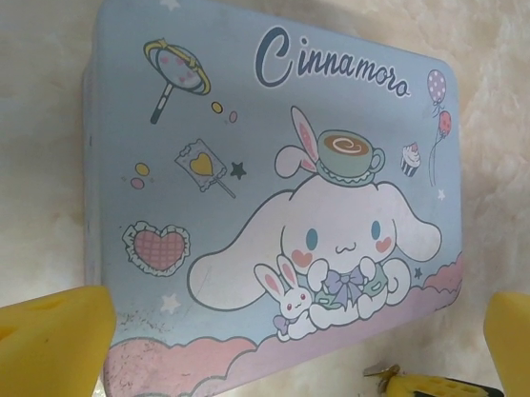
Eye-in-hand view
the tin located at <275, 196> in-plane end effector correction: Left by 9 mm; up by 5 mm.
gripper advance to level with the tin located at <275, 196>: 48 mm.
